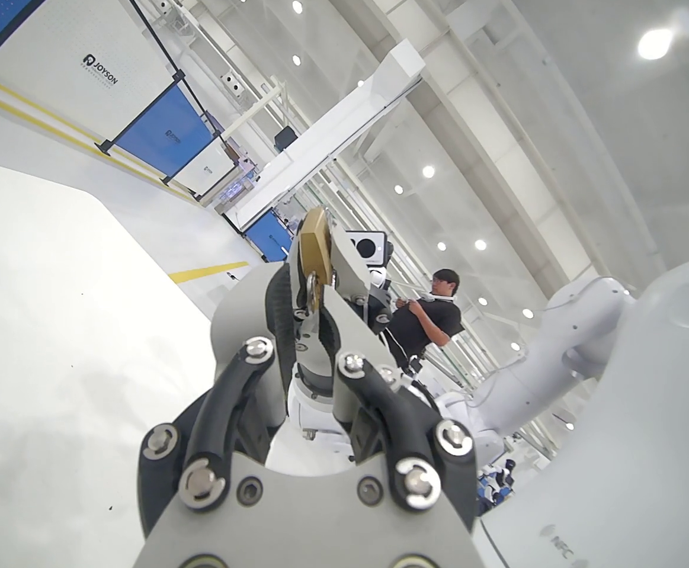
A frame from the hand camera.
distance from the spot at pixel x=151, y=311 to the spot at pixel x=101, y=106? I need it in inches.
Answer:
About 120in apart.
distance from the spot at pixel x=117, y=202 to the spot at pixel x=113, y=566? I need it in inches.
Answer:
About 105in apart.
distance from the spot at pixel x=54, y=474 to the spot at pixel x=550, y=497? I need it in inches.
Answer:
About 16in apart.
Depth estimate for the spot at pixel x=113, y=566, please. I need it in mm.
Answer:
About 163mm from the camera.
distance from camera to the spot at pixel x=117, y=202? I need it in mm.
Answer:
Around 2066mm.
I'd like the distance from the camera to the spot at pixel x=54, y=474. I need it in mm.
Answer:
Depth: 172mm.
